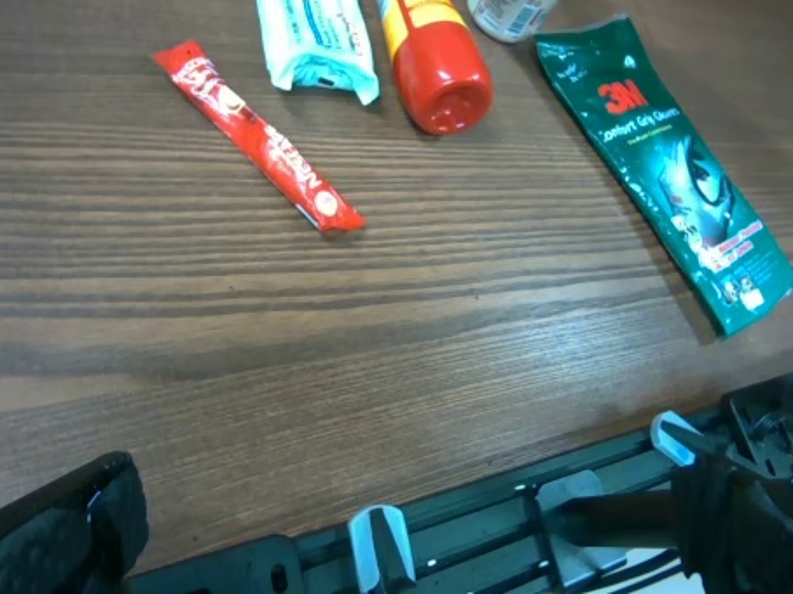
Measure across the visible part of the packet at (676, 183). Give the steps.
Actual size ≈ 28.5 cm
Edge pixels: (576, 32), (763, 315)
Apparent size = √((763 - 576)² + (315 - 32)²) = 339 px
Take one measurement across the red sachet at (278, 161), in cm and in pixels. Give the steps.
Actual size ≈ 14.6 cm
Edge pixels: (172, 49), (343, 229)
Apparent size = √((343 - 172)² + (229 - 49)²) = 248 px
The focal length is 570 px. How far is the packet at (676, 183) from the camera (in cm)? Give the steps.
Distance = focal length × actual size / apparent size = 570 × 28.5 / 339 = 47.9 cm
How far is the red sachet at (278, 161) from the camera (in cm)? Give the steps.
Distance = focal length × actual size / apparent size = 570 × 14.6 / 248 = 33.6 cm
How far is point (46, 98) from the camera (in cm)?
30.5
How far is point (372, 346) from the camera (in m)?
0.32
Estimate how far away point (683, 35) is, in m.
0.60
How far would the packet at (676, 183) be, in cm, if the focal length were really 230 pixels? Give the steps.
Distance = focal length × actual size / apparent size = 230 × 28.5 / 339 = 19.3 cm
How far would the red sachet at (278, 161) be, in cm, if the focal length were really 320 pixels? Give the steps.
Distance = focal length × actual size / apparent size = 320 × 14.6 / 248 = 18.8 cm
